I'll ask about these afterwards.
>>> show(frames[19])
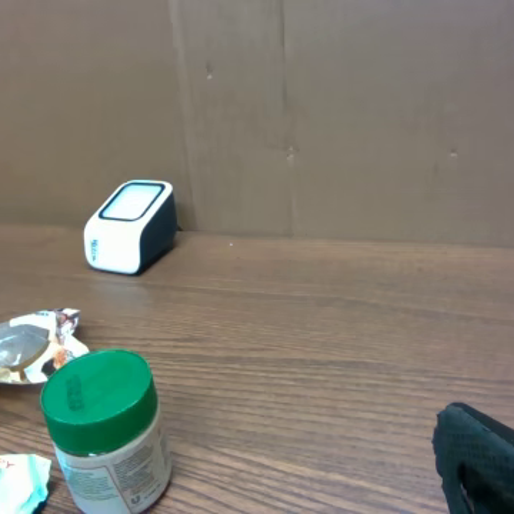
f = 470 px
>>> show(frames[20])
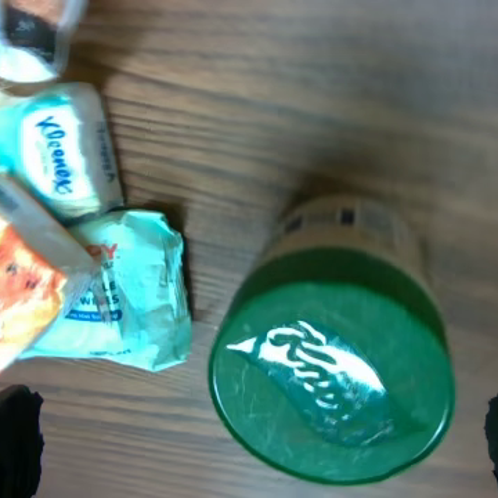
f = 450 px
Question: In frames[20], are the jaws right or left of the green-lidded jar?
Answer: Left

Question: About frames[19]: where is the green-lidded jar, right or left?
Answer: Left

